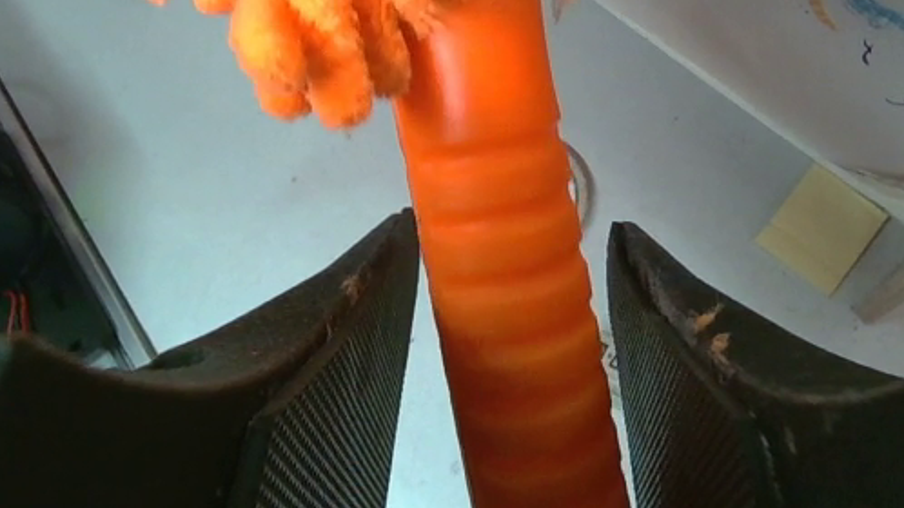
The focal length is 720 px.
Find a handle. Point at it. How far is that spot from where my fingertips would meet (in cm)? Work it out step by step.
Where the fingertips would meet: at (513, 233), depth ≈ 14.9 cm
Handle: at (494, 196), depth ≈ 11.7 cm
Ahead = object depth - fingertip depth = 11.7 - 14.9 = -3.2 cm
Right of the fingertips ≈ -0.3 cm
Down from the fingertips ≈ -1.0 cm
Distance = √(ahead² + right² + down²) = √((-3.2)² + (-0.3)² + (-1.0)²) = 3.4 cm
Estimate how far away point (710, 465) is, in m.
0.071
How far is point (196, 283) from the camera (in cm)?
44.8
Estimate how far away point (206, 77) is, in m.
0.513
